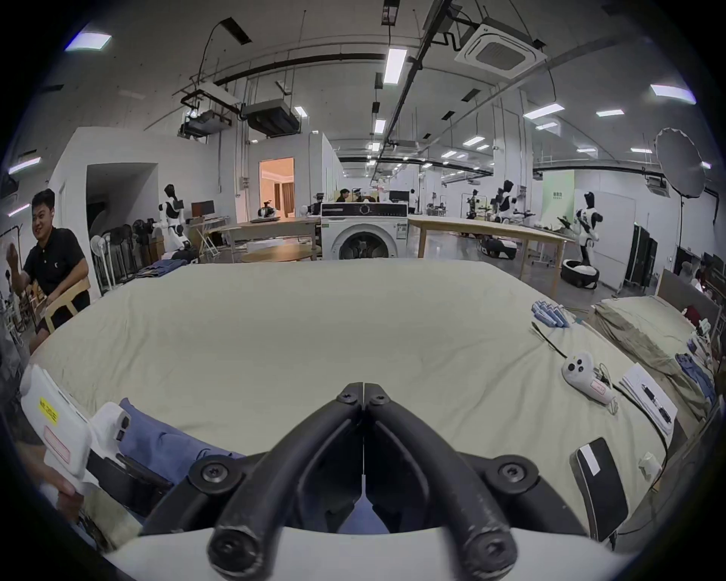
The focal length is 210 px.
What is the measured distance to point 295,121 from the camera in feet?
15.215

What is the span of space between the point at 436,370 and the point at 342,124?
9305 mm

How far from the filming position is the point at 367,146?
7.243 m

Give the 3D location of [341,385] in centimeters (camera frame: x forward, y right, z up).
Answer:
(30.2, -3.2, -14.3)

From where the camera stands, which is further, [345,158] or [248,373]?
[345,158]

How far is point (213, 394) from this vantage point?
254mm

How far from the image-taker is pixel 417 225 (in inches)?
55.96

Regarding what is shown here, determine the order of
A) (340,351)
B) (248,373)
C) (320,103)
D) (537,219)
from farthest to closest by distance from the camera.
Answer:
(320,103) > (537,219) > (340,351) > (248,373)

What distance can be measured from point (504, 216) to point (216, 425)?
4648 mm

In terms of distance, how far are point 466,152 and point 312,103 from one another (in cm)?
621.9

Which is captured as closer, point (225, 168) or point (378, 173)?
point (225, 168)

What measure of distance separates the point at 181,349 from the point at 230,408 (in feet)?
0.730

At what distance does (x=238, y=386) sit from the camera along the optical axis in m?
0.282

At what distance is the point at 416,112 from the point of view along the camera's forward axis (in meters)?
6.507

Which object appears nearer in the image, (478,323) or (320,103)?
(478,323)

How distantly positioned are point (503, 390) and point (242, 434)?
1.254 feet

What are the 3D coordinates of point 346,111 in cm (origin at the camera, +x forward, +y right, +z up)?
(644.5, -62.2, 692.5)

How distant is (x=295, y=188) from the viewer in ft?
18.590

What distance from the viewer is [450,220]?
4.921 ft

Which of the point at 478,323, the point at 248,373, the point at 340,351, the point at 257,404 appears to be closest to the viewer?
the point at 257,404

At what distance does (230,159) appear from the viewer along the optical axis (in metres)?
4.503

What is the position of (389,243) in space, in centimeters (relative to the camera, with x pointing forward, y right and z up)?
(144.7, 18.1, 32.7)

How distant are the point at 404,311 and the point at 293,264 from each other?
643 millimetres
